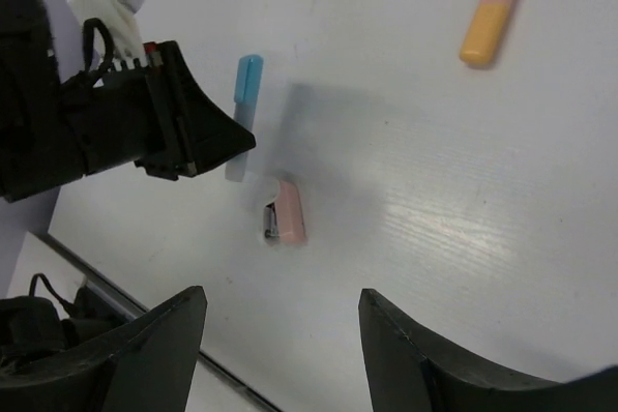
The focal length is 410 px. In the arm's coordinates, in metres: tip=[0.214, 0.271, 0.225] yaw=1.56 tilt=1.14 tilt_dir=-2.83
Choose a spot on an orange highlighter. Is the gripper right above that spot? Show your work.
Orange highlighter: at (483, 35)
Where the gripper would land: (436, 307)
Error right in the picture ≈ 0.052 m
Error up in the picture ≈ 0.203 m
Picture right, in the arm's axes = (cos(yaw), sin(yaw)) = (cos(1.56), sin(1.56)) = (0.011, 1.000)
Picture up, in the arm's axes = (-sin(yaw), cos(yaw)) = (-1.000, 0.011)
Move = error right · picture right + error up · picture up = 0.052 · (0.011, 1.000) + 0.203 · (-1.000, 0.011) = (-0.202, 0.054) m
Target = tip + move = (0.214, 0.271) + (-0.202, 0.054) = (0.012, 0.325) m
Distance to move = √((-0.202)² + 0.054²) = 0.209 m
Lined up (within 0.02 m)? 0.209 ≥ 0.02, so no
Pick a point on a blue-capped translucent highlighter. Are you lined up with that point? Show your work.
Blue-capped translucent highlighter: at (251, 64)
Where the gripper would land: (436, 307)
Error right in the picture ≈ -0.134 m
Error up in the picture ≈ 0.217 m
Picture right, in the arm's axes = (cos(yaw), sin(yaw)) = (cos(1.56), sin(1.56)) = (0.011, 1.000)
Picture up, in the arm's axes = (-sin(yaw), cos(yaw)) = (-1.000, 0.011)
Move = error right · picture right + error up · picture up = -0.134 · (0.011, 1.000) + 0.217 · (-1.000, 0.011) = (-0.218, -0.132) m
Target = tip + move = (0.214, 0.271) + (-0.218, -0.132) = (-0.004, 0.139) m
Distance to move = √((-0.218)² + (-0.132)²) = 0.255 m
Lined up (within 0.02 m)? 0.255 ≥ 0.02, so no
